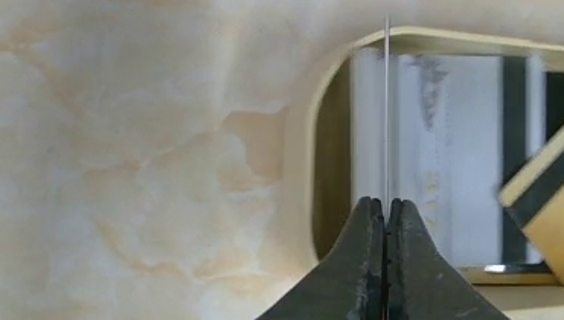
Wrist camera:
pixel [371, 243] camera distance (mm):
113
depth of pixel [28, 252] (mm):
237
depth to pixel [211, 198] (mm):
248
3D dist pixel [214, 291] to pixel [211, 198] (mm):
34
